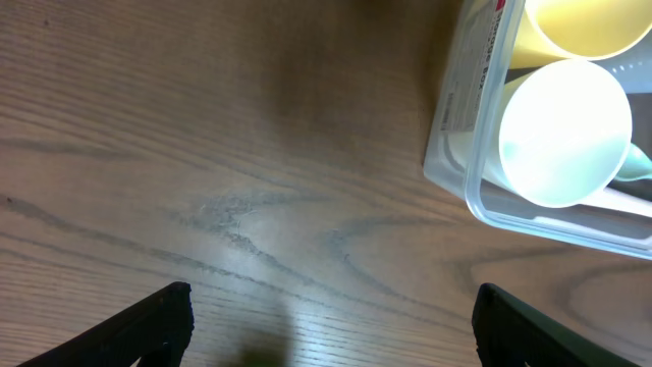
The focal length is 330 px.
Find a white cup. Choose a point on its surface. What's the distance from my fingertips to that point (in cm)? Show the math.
Where the fingertips would meet: at (325, 304), depth ≈ 9.5 cm
White cup: at (562, 132), depth ≈ 18.3 cm
Ahead = object depth − fingertip depth = 18.3 − 9.5 = 8.8 cm
Right of the fingertips ≈ 13.1 cm
Down from the fingertips ≈ -6.4 cm
Straight-line distance = √(ahead² + right² + down²) = √(8.8² + 13.1² + (-6.4)²) = 17.0 cm
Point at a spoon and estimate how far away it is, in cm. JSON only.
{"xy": [635, 171], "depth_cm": 27.0}
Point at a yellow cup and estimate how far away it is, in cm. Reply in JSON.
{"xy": [589, 30], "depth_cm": 19.1}
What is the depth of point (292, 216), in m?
0.258
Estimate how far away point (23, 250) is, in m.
0.243
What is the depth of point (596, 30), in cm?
18.7
